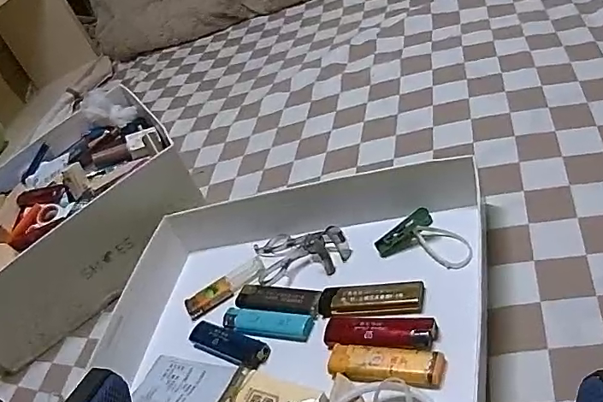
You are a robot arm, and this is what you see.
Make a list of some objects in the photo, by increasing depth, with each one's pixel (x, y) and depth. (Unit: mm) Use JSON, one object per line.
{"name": "lighter", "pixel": [416, 368], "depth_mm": 324}
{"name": "lighter", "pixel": [414, 333], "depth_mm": 345}
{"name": "lighter", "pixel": [407, 297], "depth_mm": 370}
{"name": "lighter", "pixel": [241, 350], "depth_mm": 390}
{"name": "lighter", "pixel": [293, 327], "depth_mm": 390}
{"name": "lighter", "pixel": [280, 299], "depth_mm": 413}
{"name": "green clip", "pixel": [397, 239], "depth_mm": 415}
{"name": "lighter", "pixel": [212, 296], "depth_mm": 451}

